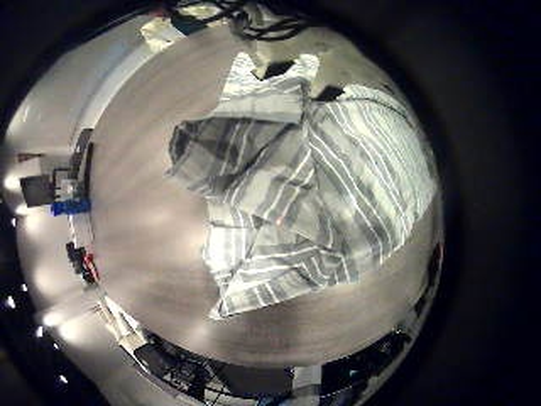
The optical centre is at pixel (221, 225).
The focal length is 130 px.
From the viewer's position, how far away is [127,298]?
0.387m

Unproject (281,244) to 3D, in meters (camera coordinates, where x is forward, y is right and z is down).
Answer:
(0.119, 0.062, 0.019)

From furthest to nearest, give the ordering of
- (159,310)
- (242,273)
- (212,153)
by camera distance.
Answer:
(159,310)
(242,273)
(212,153)

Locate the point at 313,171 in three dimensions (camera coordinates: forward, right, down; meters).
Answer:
(0.107, 0.097, -0.056)

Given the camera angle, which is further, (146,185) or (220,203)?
(146,185)

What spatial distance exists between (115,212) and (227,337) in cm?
44.2

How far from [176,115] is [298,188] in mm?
251

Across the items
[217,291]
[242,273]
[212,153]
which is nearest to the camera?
[212,153]

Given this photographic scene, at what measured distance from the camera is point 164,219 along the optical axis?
0.742 feet

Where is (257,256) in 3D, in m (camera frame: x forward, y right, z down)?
(0.124, 0.038, 0.032)

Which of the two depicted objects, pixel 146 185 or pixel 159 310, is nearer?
pixel 146 185

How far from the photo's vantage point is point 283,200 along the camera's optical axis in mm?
106

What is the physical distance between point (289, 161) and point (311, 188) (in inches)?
1.41

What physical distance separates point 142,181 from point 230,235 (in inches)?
8.90

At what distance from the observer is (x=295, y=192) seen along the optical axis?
0.104m

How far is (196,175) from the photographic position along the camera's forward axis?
4.19 inches

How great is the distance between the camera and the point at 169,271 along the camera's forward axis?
24.3 cm

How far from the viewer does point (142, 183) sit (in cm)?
24.1

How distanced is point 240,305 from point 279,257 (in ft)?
0.216

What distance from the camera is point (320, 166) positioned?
0.368 feet

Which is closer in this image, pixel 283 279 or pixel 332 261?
pixel 332 261

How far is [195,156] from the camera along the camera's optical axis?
0.327 feet

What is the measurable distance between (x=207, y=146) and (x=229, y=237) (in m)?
0.108
